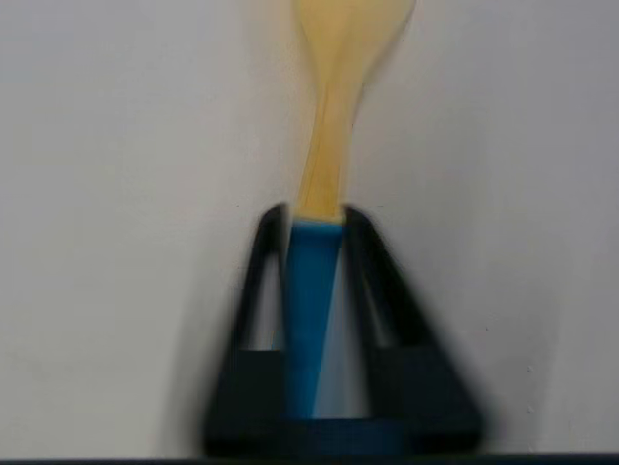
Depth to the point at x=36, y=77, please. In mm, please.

approx. 130 mm

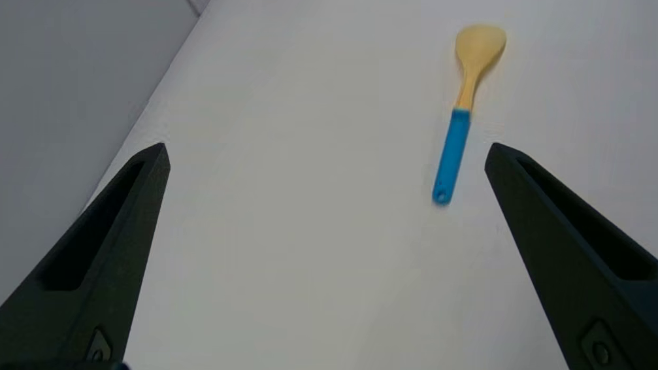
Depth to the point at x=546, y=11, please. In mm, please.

approx. 384 mm

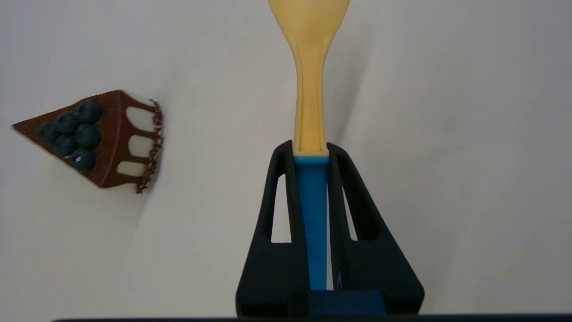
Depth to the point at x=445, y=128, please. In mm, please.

approx. 211 mm

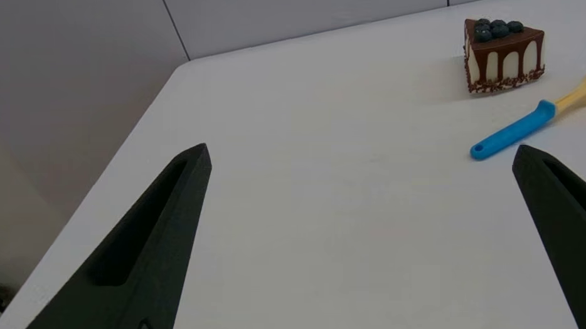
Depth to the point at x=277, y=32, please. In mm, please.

approx. 615 mm

